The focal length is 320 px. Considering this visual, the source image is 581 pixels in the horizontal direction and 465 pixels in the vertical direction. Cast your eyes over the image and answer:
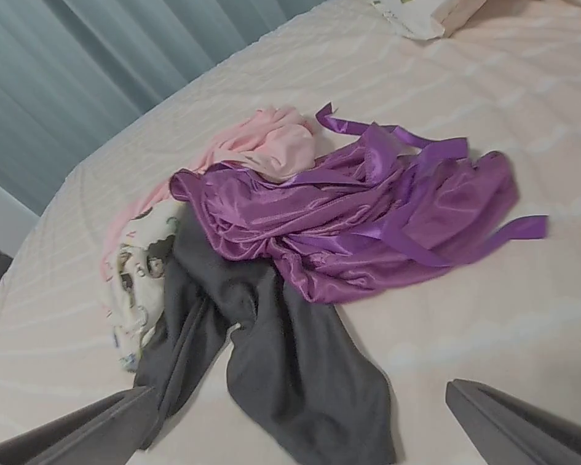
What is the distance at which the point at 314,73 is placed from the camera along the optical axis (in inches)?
22.11

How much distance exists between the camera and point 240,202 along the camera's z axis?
0.917 ft

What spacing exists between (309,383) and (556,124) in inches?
12.47

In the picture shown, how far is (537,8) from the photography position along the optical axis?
1.126 feet

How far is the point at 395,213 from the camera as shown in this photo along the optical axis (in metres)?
0.234

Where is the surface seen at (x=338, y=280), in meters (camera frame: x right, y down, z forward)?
(0.038, 0.037, 0.248)

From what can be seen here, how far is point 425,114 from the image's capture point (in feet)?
1.097

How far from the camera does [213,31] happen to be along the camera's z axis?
1292mm

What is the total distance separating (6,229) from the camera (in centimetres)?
211.9

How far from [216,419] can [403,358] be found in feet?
0.547

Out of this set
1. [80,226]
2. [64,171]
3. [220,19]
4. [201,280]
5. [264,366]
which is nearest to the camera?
[264,366]

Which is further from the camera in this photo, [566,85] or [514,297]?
[566,85]

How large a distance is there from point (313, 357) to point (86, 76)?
1.923 m

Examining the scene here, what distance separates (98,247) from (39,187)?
228.5 cm

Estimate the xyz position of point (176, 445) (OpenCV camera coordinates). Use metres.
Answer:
(-0.105, 0.196, 0.251)

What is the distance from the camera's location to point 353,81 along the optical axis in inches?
18.27

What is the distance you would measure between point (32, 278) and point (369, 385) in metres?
1.056

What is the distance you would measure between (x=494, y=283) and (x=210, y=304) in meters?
0.246

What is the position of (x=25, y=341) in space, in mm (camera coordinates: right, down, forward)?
(-615, 252, 586)

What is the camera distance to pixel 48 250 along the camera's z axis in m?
0.874

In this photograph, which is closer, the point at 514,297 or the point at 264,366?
the point at 514,297

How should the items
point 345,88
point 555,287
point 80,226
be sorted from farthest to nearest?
point 80,226
point 345,88
point 555,287

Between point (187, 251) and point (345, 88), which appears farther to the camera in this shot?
point (345, 88)
